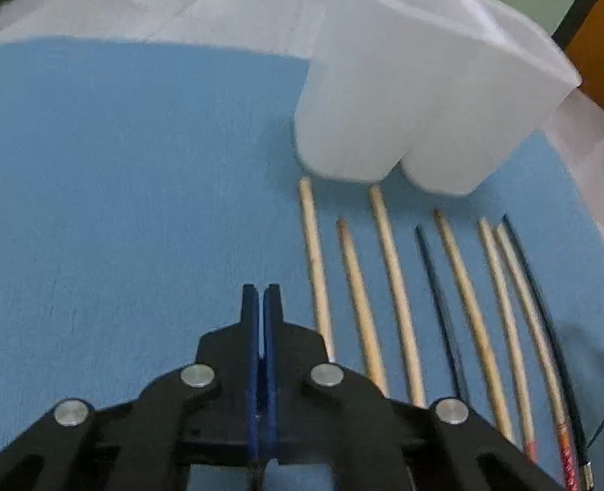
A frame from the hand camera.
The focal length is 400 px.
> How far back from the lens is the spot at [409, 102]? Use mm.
181 mm
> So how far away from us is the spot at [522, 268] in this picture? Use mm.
255 mm
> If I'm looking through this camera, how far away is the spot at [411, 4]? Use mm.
188 mm
